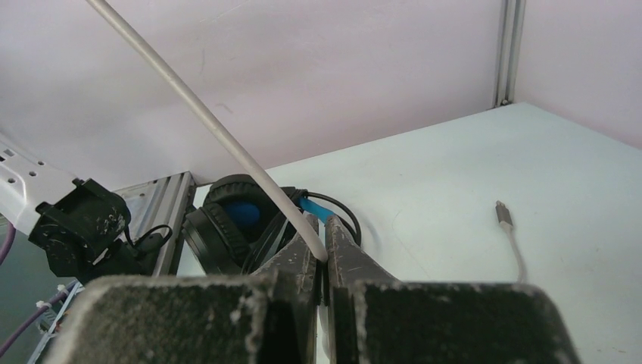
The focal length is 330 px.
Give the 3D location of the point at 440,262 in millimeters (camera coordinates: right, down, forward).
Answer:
(137, 94, 381)

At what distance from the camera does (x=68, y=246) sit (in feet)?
1.127

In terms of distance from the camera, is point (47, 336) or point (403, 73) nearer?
point (47, 336)

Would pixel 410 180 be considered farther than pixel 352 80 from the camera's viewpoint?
No

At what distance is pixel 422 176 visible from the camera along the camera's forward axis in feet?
1.747

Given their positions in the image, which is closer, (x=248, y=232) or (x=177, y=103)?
(x=248, y=232)

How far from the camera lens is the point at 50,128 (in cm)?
60.9

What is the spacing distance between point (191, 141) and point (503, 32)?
0.688 m

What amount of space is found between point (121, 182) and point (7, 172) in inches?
14.79

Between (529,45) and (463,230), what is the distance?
0.467 metres

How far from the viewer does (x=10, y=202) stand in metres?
0.332

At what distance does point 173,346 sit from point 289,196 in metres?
0.419

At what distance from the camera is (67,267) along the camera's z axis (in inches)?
14.23

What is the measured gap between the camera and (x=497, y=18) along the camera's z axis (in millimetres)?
665

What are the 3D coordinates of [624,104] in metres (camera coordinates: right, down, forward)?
(0.463, -0.120, 0.496)

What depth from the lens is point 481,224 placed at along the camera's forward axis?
418 mm

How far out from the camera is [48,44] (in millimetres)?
541

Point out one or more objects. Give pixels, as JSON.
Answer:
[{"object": "grey cable", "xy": [212, 125]}]
